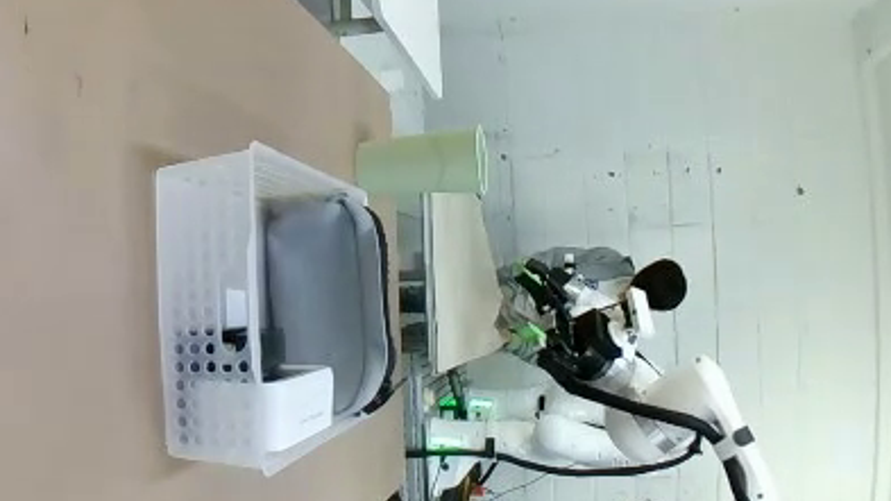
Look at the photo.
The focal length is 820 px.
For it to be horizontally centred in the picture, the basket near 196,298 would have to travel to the right.
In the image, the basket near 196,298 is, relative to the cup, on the left.
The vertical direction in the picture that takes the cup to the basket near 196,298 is down.
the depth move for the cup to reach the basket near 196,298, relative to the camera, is closer
